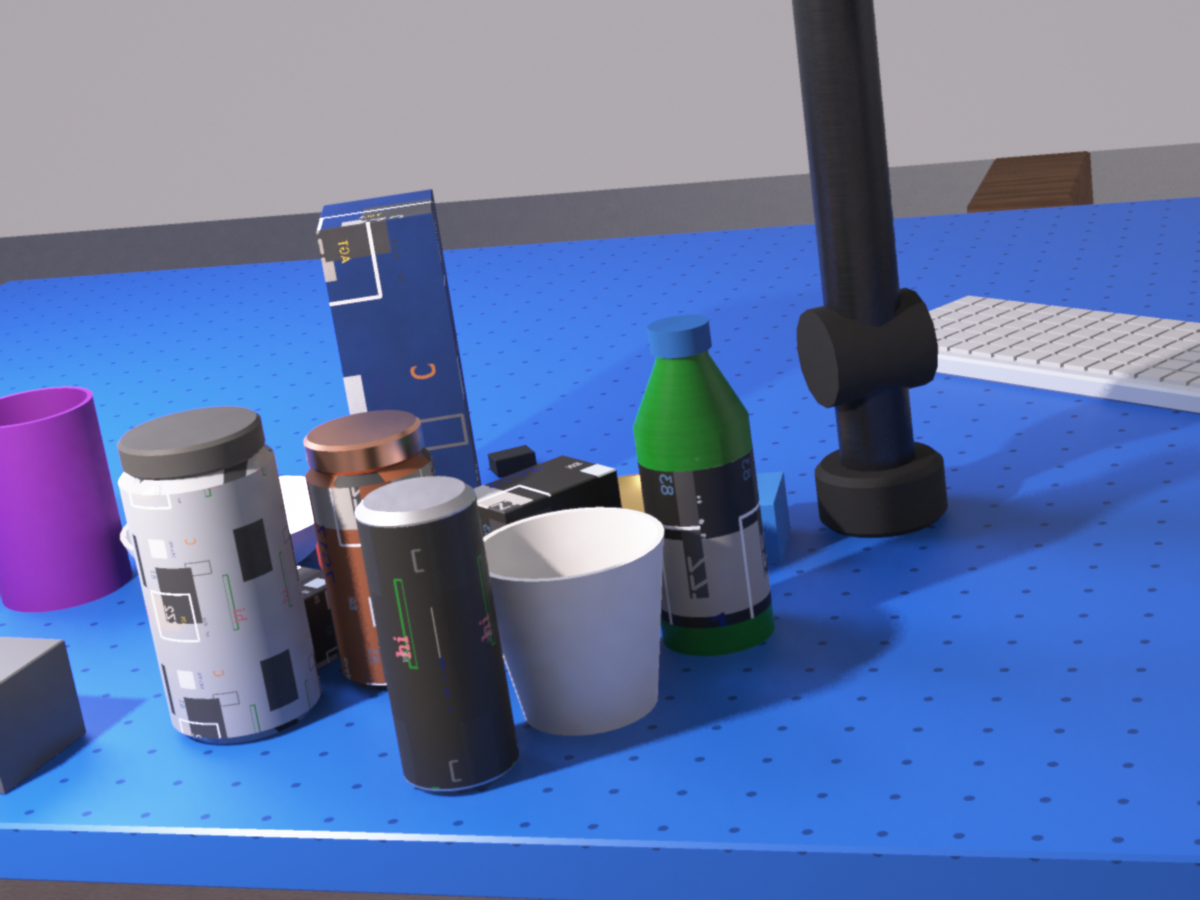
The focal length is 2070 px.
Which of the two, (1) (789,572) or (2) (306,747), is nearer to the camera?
(2) (306,747)

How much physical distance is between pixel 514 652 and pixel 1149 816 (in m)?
0.293

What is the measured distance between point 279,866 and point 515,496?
0.221m

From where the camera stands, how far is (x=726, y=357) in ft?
5.012

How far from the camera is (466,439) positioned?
3.984ft

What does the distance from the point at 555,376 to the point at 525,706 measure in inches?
23.66

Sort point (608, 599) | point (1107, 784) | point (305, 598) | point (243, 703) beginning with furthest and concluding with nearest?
point (305, 598)
point (243, 703)
point (608, 599)
point (1107, 784)

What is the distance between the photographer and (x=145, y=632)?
3.804 ft

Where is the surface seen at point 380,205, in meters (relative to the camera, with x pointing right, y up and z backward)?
(-0.129, 0.144, -1.217)

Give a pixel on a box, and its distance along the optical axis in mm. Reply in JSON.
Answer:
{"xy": [398, 320], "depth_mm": 1190}

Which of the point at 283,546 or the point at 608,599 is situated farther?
the point at 283,546

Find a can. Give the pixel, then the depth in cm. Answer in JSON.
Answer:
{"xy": [438, 633], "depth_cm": 89.0}

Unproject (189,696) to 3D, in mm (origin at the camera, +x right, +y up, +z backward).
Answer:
(-197, -118, -993)

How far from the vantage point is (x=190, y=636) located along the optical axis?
0.980m

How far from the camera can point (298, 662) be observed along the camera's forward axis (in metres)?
1.005

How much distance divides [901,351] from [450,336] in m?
0.261

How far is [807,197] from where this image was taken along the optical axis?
5.323 metres

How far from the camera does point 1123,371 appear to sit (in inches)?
51.47

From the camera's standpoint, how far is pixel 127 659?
112.5cm
